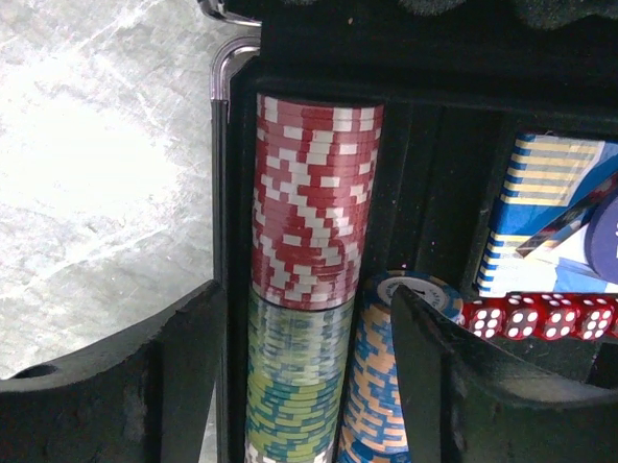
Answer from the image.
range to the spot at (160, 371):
89 mm
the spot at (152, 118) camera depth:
168 mm
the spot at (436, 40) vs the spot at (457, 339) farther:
The spot at (436, 40)
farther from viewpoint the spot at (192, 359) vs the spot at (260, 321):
The spot at (260, 321)
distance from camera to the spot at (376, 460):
191 mm
